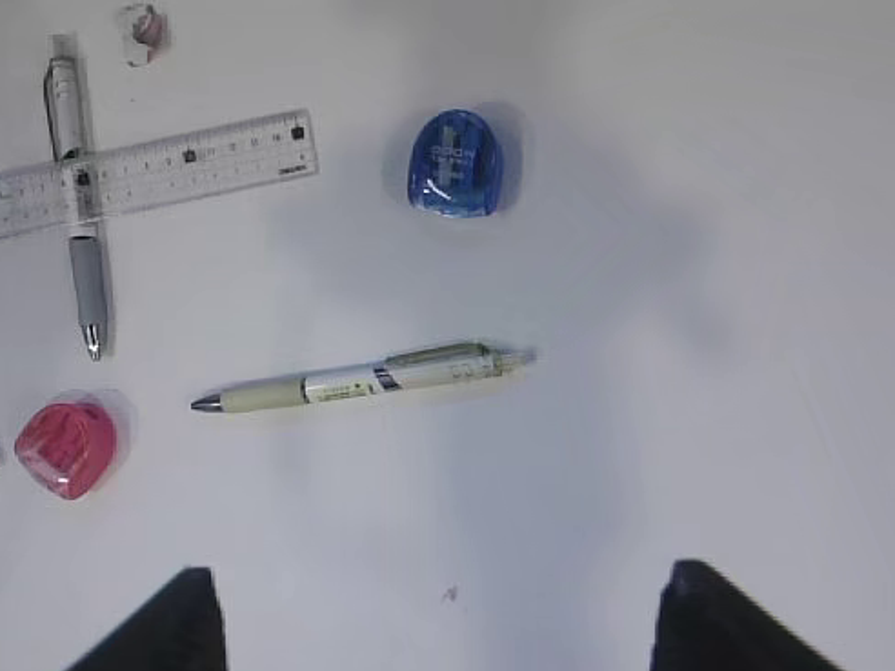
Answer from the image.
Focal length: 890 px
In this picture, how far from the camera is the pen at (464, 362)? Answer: Around 0.362 meters.
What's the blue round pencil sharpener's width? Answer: Around 0.036 meters.
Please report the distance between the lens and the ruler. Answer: Around 0.392 meters.
